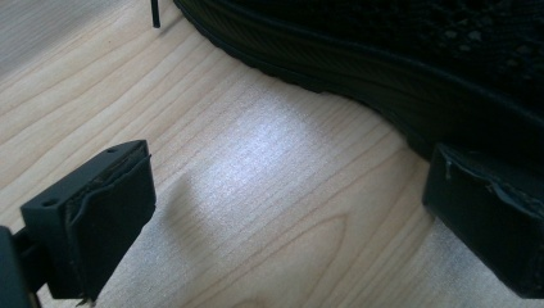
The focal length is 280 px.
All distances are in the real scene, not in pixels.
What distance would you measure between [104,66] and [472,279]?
17.1 cm

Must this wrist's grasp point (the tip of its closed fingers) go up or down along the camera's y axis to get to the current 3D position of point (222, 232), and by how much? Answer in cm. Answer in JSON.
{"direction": "down", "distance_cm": 2.1}

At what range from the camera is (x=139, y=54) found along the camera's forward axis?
0.425 feet

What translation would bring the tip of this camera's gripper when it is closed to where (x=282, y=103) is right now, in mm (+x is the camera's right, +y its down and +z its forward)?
(-5, -29, 3)

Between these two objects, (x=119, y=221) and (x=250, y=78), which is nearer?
(x=119, y=221)

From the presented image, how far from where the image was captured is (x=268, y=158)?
109 mm

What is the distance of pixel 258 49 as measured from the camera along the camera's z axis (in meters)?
0.112

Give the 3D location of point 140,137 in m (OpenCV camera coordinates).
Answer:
(-0.055, -0.007, 0.116)

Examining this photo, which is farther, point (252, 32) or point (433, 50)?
point (252, 32)

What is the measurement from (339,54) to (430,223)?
0.067m

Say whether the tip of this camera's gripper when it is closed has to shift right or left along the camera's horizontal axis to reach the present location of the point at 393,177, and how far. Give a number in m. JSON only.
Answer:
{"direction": "right", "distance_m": 0.036}

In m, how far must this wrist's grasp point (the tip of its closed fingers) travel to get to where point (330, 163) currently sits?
0.015

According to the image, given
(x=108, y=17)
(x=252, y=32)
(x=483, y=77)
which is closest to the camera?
(x=483, y=77)

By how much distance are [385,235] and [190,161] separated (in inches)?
3.08

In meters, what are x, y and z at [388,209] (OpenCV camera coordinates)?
(0.042, 0.020, 0.100)

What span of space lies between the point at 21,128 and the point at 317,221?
13.2 centimetres

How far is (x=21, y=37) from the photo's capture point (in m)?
0.137

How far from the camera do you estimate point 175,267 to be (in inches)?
3.88

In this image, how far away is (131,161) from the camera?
3.08 inches

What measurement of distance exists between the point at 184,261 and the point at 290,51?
0.085 metres

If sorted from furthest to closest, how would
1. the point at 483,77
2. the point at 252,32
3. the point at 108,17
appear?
the point at 108,17
the point at 252,32
the point at 483,77

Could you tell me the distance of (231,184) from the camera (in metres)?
0.107

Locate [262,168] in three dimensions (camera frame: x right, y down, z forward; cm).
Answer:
(-0.4, 0.6, 10.8)

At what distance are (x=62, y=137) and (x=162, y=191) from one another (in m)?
0.053

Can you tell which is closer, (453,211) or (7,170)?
(453,211)

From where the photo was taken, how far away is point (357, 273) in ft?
0.309

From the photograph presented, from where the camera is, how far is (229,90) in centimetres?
12.1
